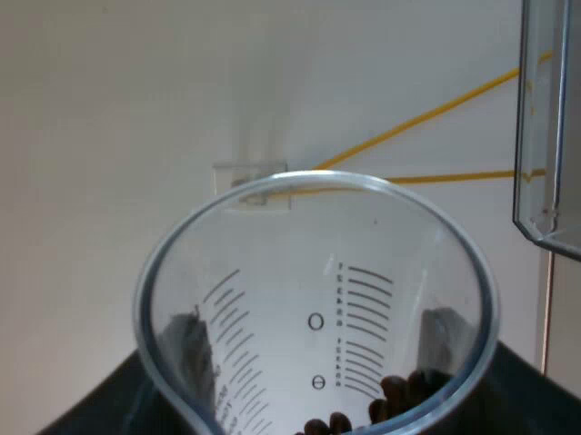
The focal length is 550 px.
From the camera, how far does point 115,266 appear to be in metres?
0.863

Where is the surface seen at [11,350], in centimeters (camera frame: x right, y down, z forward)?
(-44.3, 21.3, 88.4)

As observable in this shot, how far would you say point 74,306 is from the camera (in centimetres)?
87.5

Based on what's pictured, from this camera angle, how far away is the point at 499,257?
0.890 m

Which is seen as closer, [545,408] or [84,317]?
[545,408]

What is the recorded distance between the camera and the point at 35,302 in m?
0.873

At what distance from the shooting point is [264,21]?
83.6 centimetres

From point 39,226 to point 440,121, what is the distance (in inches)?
25.15

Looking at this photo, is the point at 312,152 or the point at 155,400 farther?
the point at 312,152

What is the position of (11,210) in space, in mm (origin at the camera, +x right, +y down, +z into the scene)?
(-425, -11, 853)

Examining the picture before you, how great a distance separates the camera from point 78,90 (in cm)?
83.5

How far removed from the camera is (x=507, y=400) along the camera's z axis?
3.06 inches

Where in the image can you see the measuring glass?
(272, 244)

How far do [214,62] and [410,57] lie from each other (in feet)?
0.978

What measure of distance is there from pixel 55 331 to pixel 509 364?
90.4 cm

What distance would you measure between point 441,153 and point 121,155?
0.493 meters

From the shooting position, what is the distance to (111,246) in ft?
2.815
